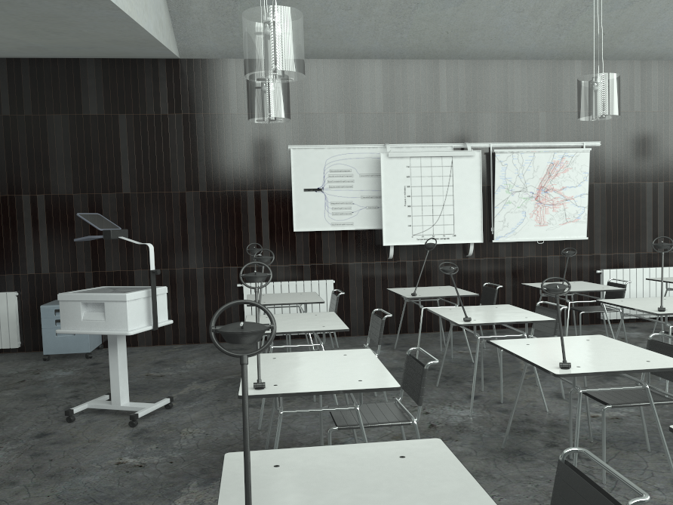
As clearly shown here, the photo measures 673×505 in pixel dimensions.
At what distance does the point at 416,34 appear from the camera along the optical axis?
7419 millimetres

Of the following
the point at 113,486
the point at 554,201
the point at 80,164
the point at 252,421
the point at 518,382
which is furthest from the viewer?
the point at 554,201

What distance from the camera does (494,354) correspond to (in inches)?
263

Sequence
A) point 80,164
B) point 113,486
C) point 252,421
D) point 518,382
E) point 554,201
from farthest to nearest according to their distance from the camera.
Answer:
point 554,201 → point 80,164 → point 518,382 → point 252,421 → point 113,486

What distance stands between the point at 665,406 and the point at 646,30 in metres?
4.78

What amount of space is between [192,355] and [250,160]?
7.54 feet

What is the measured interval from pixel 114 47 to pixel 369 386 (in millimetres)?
4918

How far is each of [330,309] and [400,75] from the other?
306 centimetres

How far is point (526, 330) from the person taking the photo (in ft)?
15.6

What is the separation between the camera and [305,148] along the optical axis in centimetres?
775

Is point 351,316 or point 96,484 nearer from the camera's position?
point 96,484

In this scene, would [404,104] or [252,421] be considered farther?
[404,104]

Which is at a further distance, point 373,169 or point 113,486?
point 373,169

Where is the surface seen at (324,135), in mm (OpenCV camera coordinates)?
(-145, -1362, 7807)

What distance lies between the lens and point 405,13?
7041 mm

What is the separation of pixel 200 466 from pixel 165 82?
5026 millimetres

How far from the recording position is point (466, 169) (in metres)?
7.79

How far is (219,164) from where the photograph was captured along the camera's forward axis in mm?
7672

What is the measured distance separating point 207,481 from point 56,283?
4682 millimetres

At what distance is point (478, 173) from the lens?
25.6 ft

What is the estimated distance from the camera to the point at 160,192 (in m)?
7.60

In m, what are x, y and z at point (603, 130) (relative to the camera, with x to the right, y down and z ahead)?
(3.28, -1.49, 8.20)

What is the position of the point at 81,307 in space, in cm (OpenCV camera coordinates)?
(-176, 38, 463)
